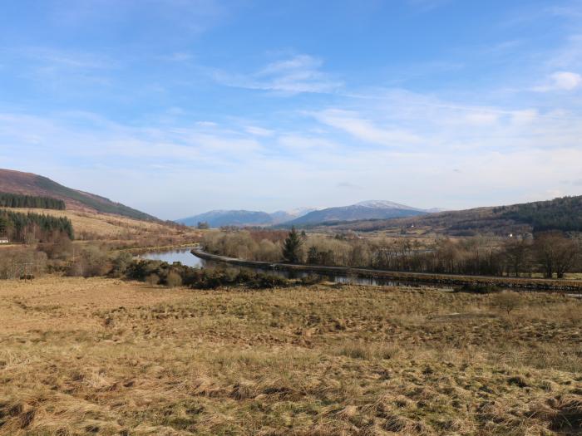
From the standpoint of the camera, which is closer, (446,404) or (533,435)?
(533,435)

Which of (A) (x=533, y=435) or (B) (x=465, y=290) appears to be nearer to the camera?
(A) (x=533, y=435)

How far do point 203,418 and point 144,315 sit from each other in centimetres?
2281

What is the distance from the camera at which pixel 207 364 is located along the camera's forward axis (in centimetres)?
1155

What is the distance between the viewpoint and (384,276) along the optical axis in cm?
6731

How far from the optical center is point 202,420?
260 inches

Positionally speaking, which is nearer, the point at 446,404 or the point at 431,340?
the point at 446,404

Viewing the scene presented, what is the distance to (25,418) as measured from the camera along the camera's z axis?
264 inches

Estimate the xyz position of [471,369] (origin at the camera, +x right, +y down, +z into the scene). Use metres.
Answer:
(5.12, 4.29, 10.01)

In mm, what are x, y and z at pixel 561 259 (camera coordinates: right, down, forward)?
(43694, 6712, 57031)

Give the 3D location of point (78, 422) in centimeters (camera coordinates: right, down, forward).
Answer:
(-398, 384, 662)

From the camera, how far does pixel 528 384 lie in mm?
8453

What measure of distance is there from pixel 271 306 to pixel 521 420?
82.7 feet

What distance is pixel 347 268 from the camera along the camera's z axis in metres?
76.7

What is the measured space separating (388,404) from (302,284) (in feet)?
148

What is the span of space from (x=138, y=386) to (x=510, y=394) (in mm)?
8823

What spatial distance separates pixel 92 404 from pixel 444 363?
9.59 m

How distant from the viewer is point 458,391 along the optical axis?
7.91 metres

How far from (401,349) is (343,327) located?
8.69m

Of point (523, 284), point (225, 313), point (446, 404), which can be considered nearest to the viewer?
point (446, 404)

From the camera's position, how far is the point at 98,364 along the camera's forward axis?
437 inches

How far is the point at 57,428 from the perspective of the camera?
631 cm

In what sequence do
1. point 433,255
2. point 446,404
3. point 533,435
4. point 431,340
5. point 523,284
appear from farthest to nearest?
point 433,255 → point 523,284 → point 431,340 → point 446,404 → point 533,435
